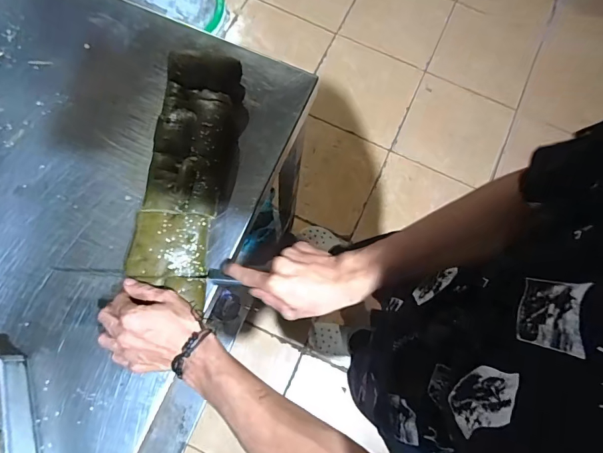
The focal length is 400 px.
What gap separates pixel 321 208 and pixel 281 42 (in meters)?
0.822

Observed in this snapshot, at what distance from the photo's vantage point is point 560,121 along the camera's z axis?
1.708 meters

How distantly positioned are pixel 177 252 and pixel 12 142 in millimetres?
313

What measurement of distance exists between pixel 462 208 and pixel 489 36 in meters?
1.781

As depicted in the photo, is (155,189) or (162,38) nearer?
(155,189)

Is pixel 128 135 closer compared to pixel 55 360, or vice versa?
pixel 55 360

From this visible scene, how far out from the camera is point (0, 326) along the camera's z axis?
0.504 m

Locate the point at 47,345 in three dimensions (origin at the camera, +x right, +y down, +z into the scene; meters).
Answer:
(-0.318, 0.149, 0.499)

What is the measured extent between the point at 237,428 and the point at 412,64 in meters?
1.687

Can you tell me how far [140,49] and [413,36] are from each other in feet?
4.870

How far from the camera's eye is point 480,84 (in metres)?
1.737

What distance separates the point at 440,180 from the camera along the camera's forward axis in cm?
156.6

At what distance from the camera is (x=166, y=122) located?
1.728 feet

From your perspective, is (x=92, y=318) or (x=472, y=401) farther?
(x=92, y=318)

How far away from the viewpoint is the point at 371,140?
5.192ft

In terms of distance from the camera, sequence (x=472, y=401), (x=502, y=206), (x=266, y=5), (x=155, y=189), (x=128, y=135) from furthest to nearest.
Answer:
(x=266, y=5) → (x=128, y=135) → (x=155, y=189) → (x=502, y=206) → (x=472, y=401)

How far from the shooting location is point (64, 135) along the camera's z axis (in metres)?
0.572

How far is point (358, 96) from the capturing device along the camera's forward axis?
163.3 cm

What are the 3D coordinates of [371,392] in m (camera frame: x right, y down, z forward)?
(0.105, 0.251, 0.604)

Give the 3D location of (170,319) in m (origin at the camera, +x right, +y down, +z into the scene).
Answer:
(-0.142, 0.100, 0.432)

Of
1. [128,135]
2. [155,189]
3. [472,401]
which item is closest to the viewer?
[472,401]

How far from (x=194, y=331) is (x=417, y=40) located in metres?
1.738

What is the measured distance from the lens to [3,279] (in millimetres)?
520
